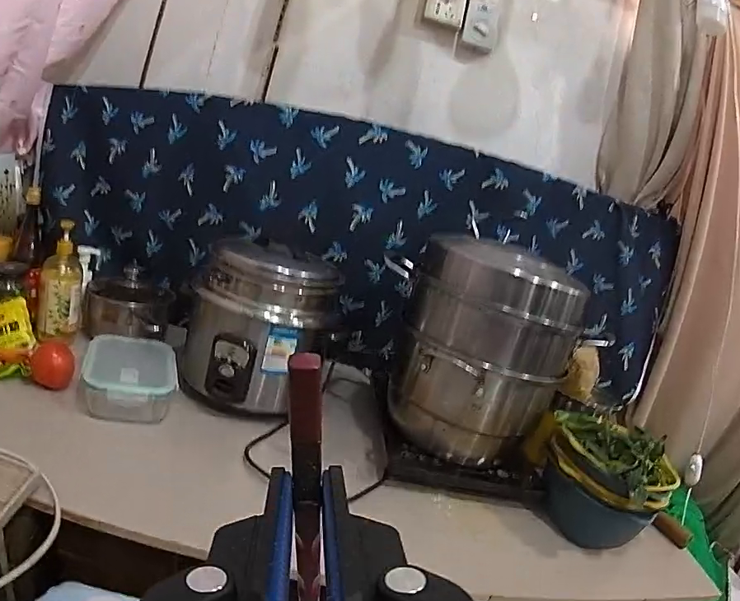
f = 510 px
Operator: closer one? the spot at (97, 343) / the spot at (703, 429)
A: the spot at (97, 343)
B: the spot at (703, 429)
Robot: A: the spot at (97, 343)
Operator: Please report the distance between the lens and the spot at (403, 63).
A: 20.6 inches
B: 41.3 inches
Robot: B: 41.3 inches
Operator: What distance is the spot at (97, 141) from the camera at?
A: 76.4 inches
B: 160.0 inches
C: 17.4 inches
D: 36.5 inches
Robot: D: 36.5 inches
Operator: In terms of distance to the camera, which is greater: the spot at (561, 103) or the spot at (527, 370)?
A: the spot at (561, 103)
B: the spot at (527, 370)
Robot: A: the spot at (561, 103)
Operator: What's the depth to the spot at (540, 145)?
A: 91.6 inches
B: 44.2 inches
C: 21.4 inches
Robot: B: 44.2 inches
